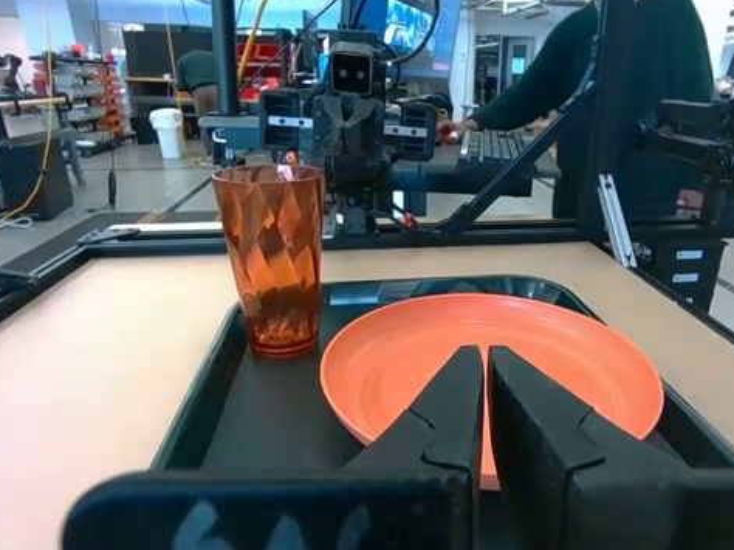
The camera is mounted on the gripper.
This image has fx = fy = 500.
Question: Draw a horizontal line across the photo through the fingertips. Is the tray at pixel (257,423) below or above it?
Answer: In the photo, the tray at pixel (257,423) is below the fingertips.

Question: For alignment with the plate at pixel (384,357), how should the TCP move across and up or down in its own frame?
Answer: It's 5.6 cm to the left and 14.5 cm down in the gripper's frame.

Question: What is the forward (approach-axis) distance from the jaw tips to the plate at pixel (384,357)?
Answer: 26.7 cm ahead.

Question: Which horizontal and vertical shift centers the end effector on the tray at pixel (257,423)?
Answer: 14.1 cm to the left and 16.5 cm down.

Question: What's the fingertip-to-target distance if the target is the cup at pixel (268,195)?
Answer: approx 31.6 cm

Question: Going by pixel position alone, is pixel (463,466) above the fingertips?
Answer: No.

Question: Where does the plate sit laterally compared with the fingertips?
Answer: Roughly 5.6 cm to the left.

